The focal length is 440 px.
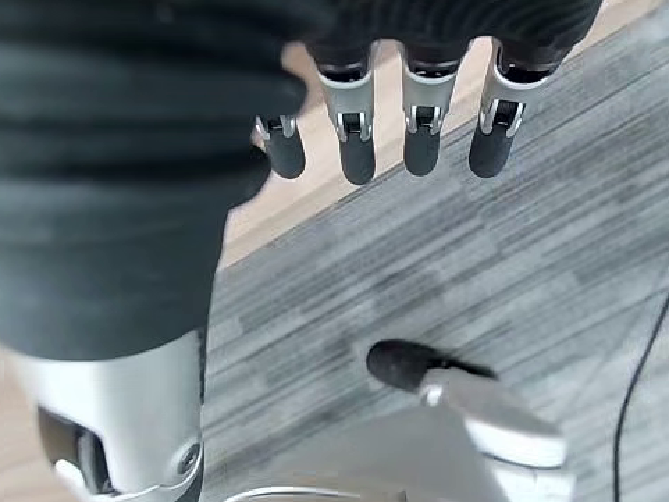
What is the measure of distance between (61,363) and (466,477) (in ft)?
0.69

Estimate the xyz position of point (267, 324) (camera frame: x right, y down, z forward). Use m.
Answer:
(-0.106, 0.118, 0.690)

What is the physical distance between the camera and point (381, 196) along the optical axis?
68.0cm

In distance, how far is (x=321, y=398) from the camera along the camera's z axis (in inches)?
25.43

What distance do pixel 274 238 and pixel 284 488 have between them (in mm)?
543

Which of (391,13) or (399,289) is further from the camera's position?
(399,289)

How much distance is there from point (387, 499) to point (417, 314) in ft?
1.51

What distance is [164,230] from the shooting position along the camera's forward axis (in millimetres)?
57

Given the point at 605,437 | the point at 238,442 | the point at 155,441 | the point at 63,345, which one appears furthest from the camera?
the point at 238,442

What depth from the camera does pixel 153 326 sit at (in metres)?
0.07

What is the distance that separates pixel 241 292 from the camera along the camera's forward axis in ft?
2.34

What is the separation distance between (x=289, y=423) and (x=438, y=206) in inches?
15.58

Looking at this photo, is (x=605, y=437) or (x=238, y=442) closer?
(x=605, y=437)

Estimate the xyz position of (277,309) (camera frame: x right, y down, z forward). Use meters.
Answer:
(-0.091, 0.093, 0.691)

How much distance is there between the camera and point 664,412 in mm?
531

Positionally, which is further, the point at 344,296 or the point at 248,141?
the point at 344,296

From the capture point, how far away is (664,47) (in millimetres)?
611

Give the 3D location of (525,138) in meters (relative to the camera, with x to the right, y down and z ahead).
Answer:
(0.275, -0.162, 0.637)

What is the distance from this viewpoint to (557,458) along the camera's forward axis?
323mm

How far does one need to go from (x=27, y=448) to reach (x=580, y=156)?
0.74 meters

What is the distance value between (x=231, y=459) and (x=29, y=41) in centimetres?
72.3

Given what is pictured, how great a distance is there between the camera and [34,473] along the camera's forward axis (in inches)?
16.31

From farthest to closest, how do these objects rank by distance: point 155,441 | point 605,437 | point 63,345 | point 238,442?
point 238,442 > point 605,437 > point 155,441 > point 63,345
